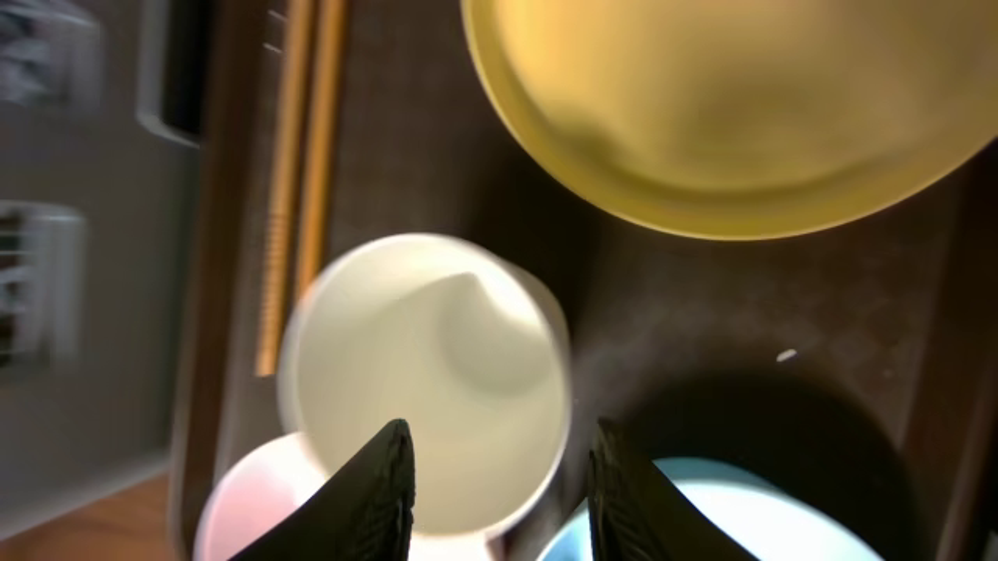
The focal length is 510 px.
[request] I need to know whether the dark brown serving tray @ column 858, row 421 is less than 330 millimetres from the hand's fingertips. Write 1 for yes and 0 for no.
[reply] 1
[request] Tell me which way, left or right, the TCP should go for the cup @ column 428, row 334. Answer in a sentence.
[reply] That's left.
[request] Is the separation between the light blue bowl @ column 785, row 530 and the tool tip below 65 millimetres? Write 1 for yes and 0 for no.
[reply] 0
